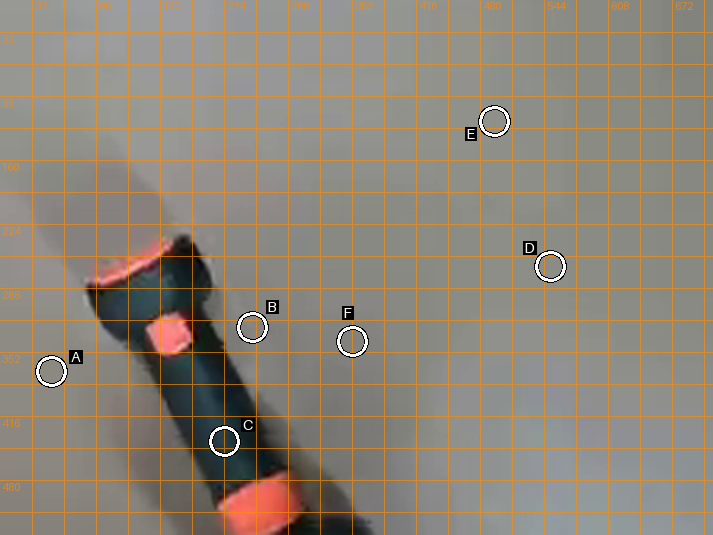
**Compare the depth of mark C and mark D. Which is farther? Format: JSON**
{"answer": "mark D"}

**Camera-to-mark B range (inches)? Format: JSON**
{"answer_in": 19.3}

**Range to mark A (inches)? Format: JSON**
{"answer_in": 18.8}

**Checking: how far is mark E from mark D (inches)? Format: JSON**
{"answer_in": 2.7}

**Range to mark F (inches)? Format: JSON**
{"answer_in": 19.6}

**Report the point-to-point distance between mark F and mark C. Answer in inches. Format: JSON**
{"answer_in": 3.8}

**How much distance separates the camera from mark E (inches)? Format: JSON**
{"answer_in": 19.6}

